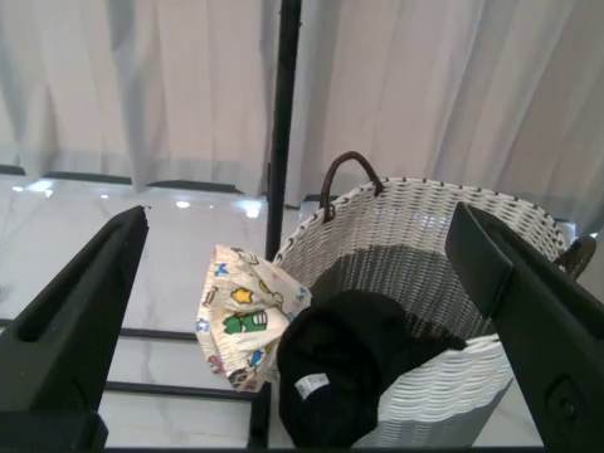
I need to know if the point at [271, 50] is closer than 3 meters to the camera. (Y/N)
Y.

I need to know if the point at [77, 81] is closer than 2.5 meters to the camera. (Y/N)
Y.

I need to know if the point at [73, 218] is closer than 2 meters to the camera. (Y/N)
Y.

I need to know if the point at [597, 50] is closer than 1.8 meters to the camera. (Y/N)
Y.

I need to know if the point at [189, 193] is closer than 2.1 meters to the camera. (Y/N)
Y.

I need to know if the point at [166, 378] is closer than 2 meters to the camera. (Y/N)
Y.

